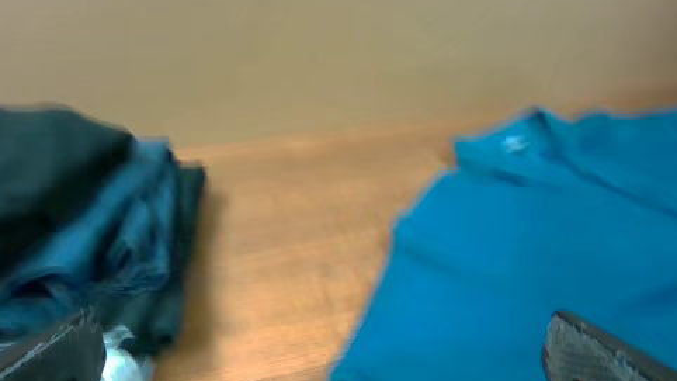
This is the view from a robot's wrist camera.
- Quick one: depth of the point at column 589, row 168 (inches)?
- The camera is 20.1 inches from the point at column 589, row 168.
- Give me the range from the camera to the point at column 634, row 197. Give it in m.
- 0.462 metres from the camera.
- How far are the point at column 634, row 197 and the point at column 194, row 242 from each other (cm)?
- My estimate is 43.5 centimetres.
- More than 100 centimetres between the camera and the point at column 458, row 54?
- no
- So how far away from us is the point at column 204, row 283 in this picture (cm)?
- 37.5 centimetres or so.
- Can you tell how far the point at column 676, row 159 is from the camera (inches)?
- 20.7 inches from the camera.
